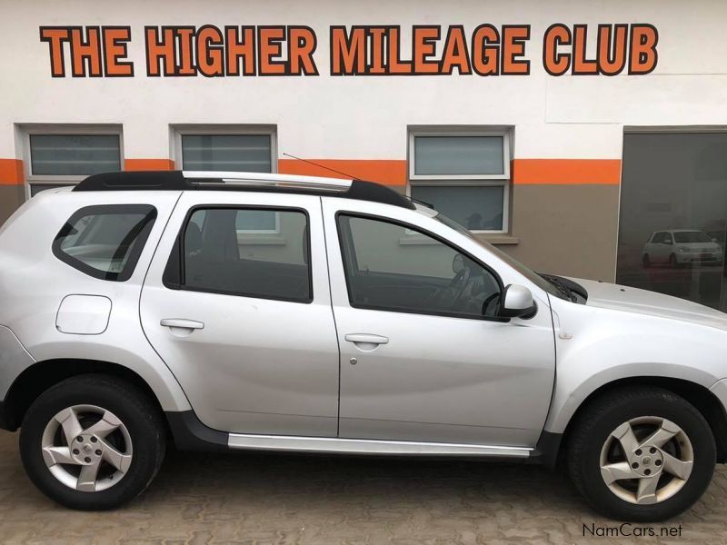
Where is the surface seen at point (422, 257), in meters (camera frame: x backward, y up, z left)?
(-3.44, 0.09, -0.35)

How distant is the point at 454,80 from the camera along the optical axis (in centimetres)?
662

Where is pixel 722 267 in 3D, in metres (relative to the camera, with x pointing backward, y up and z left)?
(-7.16, 0.06, -4.51)

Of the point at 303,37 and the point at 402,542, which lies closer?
the point at 402,542

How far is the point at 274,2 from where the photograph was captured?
6.51 metres

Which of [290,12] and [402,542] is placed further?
[290,12]

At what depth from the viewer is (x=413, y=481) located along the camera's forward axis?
359 cm

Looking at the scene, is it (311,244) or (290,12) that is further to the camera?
(290,12)

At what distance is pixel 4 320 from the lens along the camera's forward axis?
10.2 ft

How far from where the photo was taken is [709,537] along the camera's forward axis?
9.89 ft

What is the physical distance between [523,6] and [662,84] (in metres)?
1.85

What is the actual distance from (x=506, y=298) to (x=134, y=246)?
2.05 metres

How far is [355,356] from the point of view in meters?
3.01

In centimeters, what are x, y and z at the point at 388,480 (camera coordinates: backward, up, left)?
(-359, -132, -16)

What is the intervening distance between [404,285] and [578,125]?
439 cm

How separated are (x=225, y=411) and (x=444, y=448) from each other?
1.21 m

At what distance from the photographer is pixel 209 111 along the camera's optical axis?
668 centimetres

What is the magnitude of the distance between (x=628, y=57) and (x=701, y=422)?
5.02m

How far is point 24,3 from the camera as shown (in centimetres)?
653

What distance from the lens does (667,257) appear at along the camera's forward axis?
7.13 metres

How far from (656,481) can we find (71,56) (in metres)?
7.06
